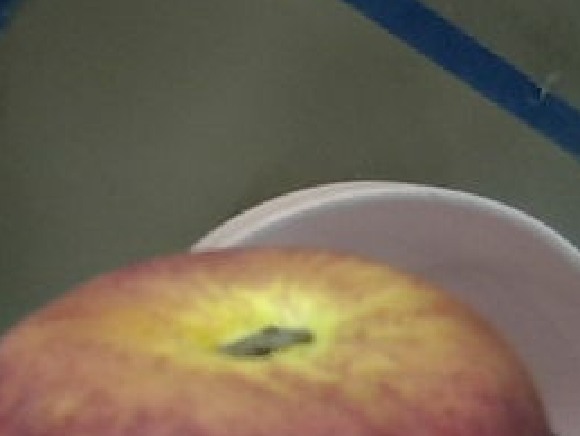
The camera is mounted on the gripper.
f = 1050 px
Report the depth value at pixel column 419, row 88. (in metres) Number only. 0.263
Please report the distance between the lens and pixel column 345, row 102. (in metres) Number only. 0.260
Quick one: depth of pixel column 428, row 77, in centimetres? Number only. 26.3
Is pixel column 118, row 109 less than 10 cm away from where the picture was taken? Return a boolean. false
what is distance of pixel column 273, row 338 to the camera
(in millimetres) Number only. 133
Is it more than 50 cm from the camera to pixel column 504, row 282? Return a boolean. false
